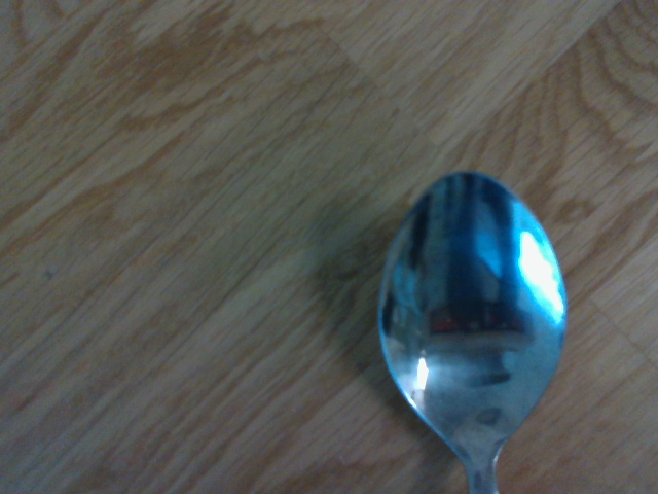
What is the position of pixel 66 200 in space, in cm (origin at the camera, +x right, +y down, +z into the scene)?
(-6.9, -1.1, 16.5)

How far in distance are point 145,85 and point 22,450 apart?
98 millimetres

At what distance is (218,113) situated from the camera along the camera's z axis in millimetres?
168

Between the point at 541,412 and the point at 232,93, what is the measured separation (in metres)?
0.11

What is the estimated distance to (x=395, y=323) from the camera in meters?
0.14

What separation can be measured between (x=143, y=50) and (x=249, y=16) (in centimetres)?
3.0

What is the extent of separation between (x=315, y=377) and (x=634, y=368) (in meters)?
0.08

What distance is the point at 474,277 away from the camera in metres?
0.13

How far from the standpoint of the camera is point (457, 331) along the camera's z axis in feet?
0.44

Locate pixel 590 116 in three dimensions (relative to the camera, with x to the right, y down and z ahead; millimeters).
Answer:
(68, -32, 163)

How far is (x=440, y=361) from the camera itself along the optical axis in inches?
5.38

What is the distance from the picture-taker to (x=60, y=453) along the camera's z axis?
15.4cm

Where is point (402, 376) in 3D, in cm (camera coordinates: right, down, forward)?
(1.6, 3.0, 13.9)

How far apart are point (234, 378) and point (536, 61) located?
114 mm

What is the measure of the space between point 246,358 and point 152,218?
1.73 inches

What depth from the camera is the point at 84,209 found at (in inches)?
6.48

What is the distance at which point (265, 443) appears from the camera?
0.15 m

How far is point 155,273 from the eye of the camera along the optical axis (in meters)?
0.16
